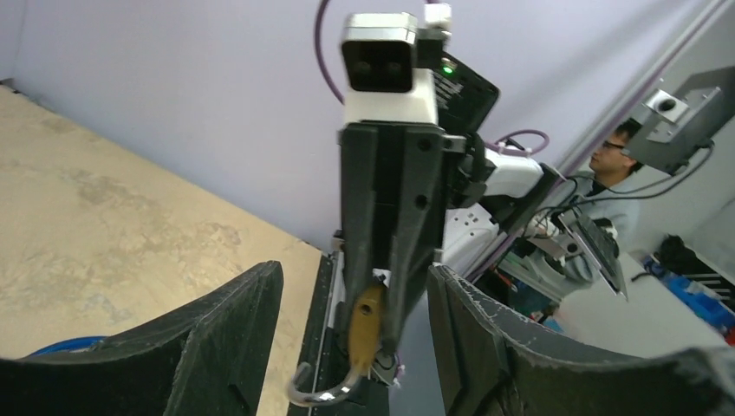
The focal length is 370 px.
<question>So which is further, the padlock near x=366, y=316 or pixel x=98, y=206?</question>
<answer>pixel x=98, y=206</answer>
